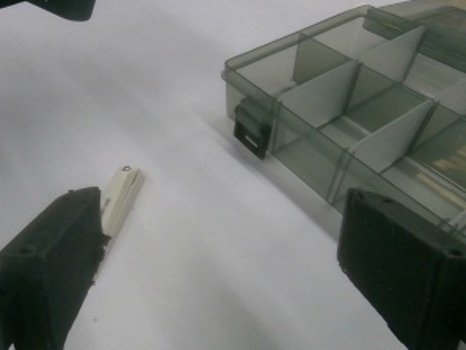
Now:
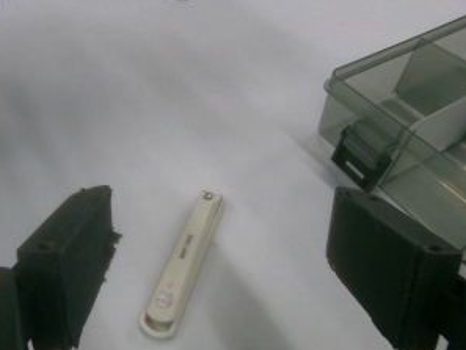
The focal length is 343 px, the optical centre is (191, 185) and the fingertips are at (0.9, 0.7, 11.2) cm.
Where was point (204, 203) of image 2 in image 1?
[122, 174]
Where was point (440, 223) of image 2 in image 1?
[315, 177]
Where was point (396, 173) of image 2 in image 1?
[285, 142]
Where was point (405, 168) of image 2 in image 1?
[292, 138]
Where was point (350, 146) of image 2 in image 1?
[243, 121]
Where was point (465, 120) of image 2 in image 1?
[336, 95]
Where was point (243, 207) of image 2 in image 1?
[160, 178]
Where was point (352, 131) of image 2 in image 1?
[242, 108]
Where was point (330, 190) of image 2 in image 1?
[235, 162]
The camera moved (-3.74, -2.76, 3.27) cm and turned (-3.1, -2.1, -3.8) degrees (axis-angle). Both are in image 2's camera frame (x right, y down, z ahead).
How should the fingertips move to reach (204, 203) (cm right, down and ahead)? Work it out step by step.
In image 1: (122, 174)
Lens distortion: small
With the camera's turn undone = (122, 174) rotated by (3.1, 2.1, 3.8) degrees = (136, 151)
Parallax in x = 136 - 204 = -68 px
Pixels from centre = 136 - 191 = -55 px
Depth = (focal length * move right - pixels from centre * move ahead) / parallax = (343 * (-3.74) - (-55) * 3.27) / (-68) = (-1282.82 - (-179.85)) / (-68) = -1102.97 / (-68) = 16.2 cm
Right of the camera = (x - centre x) * depth / focal length = (204 - 191) * 16.2 / 343 = 0.6 cm
Down from the camera = (y - centre y) * depth / focal length = (203 - 185) * 16.2 / 343 = 0.9 cm
From the fingertips = (right, down, depth) - fingertips = (0.6, 0.9, 16.2) - (0.9, 0.7, 11.2) = (-0.3, 0.2, 5.0) cm
Between the fingers? no
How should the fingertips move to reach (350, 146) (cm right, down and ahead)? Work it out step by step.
In image 1: (243, 121)
Lens distortion: small
With the camera's turn undone = (243, 121) rotated by (3.1, 2.1, 3.8) degrees = (261, 105)
Parallax in x = 261 - 350 = -89 px
Pixels from centre = 261 - 191 = 70 px
Depth = (focal length * move right - pixels from centre * move ahead) / parallax = (343 * (-3.74) - 70 * 3.27) / (-89) = (-1282.82 - 228.9) / (-89) = -1511.72 / (-89) = 17.0 cm
Right of the camera = (x - centre x) * depth / focal length = (350 - 191) * 17.0 / 343 = 7.9 cm
Down from the camera = (y - centre y) * depth / focal length = (146 - 185) * 17.0 / 343 = -1.9 cm
From the fingertips = (right, down, depth) - fingertips = (7.9, -1.9, 17.0) - (0.9, 0.7, 11.2) = (7.0, -2.6, 5.8) cm
Between the fingers? no
